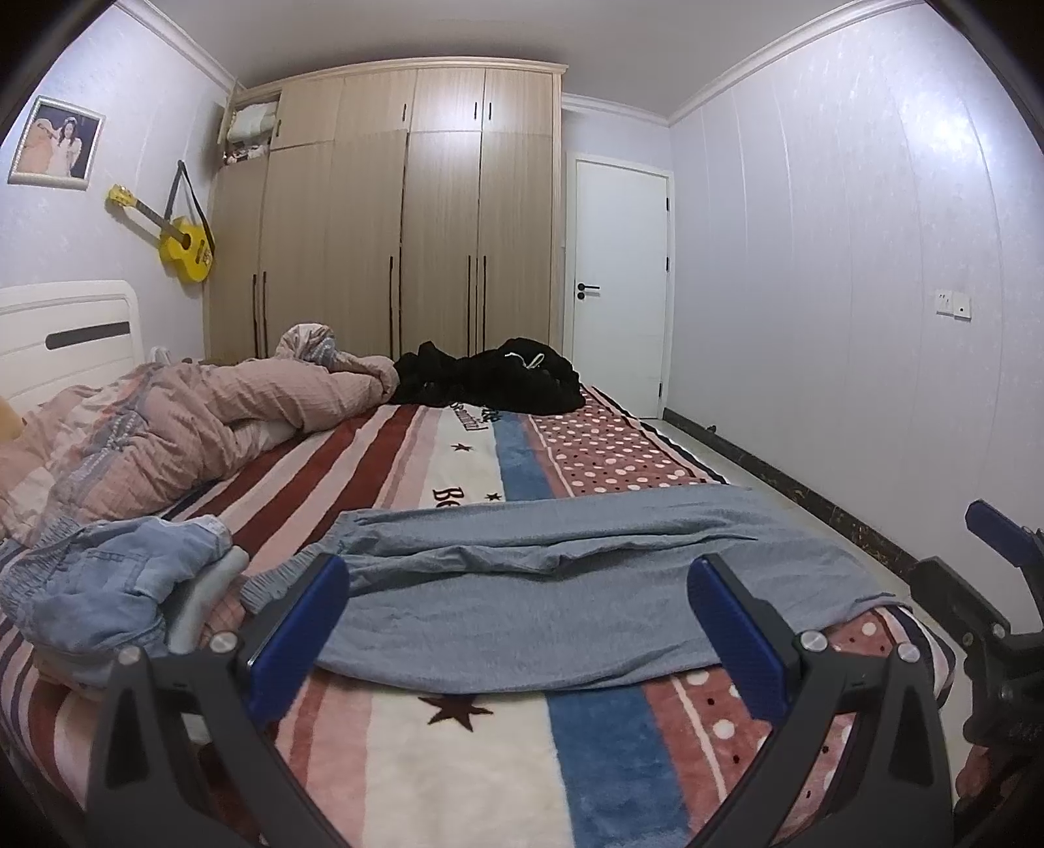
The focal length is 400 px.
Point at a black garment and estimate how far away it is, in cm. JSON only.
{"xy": [523, 375], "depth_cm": 111.6}
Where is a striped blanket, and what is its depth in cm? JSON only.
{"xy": [636, 766], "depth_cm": 20.1}
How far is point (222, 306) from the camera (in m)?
1.810
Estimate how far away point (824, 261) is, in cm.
132.8
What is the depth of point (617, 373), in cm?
296.1
